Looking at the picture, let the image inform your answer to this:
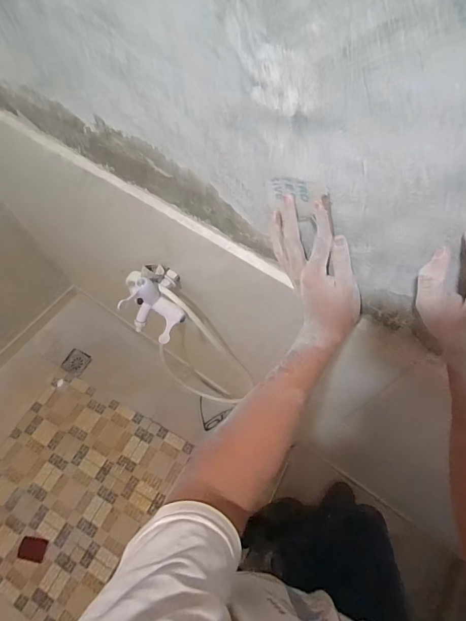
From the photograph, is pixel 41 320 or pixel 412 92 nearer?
pixel 412 92

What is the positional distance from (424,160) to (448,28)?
0.298 ft

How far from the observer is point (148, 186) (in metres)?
0.62

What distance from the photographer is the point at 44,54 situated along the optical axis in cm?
50.4

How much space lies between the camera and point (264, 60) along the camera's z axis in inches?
12.53

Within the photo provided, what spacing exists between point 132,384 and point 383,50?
5.276ft

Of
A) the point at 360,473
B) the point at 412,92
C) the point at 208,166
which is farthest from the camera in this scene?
the point at 360,473

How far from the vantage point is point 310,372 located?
44.7cm

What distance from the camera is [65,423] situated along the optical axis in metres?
1.66

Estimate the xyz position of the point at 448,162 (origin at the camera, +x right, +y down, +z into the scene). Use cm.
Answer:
(16.7, -11.5, 28.7)

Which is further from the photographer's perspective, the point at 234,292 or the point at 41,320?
the point at 41,320

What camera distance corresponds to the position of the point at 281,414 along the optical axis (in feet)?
1.42

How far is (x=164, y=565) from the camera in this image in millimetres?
279

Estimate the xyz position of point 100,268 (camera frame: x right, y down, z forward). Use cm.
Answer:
(-63.6, -20.3, 178.0)

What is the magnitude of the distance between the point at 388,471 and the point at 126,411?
42.00 inches

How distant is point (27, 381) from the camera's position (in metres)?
1.72

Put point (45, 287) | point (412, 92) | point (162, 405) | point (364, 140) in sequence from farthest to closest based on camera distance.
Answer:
point (45, 287)
point (162, 405)
point (364, 140)
point (412, 92)

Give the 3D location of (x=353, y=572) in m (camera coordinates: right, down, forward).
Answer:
(0.386, 0.843, 1.195)

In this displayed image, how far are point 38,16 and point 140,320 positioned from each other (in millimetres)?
524

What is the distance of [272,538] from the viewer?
1.28 meters

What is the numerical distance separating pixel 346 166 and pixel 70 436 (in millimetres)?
1646

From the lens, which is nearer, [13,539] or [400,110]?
[400,110]

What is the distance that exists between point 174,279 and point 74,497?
115.3cm
